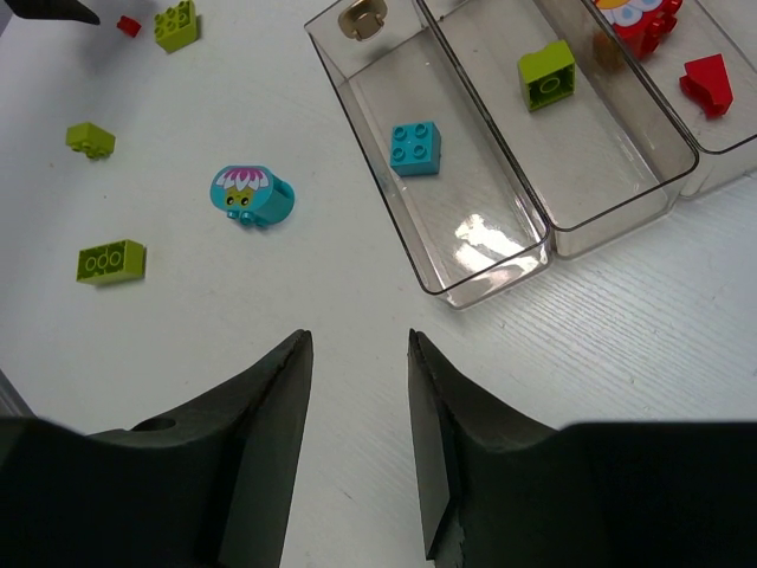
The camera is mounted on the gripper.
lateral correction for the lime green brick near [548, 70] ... Right.
